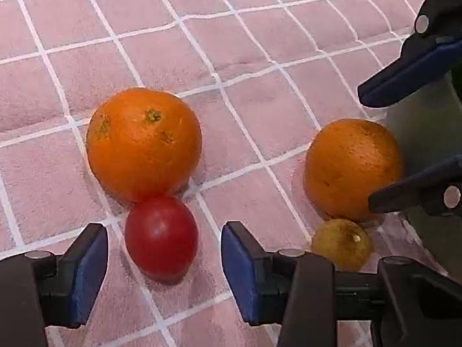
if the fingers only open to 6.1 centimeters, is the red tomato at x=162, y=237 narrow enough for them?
Yep.

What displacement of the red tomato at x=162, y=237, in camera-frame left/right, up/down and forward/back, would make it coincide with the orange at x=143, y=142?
Left 0.7 centimeters, up 3.4 centimeters, forward 0.6 centimeters.

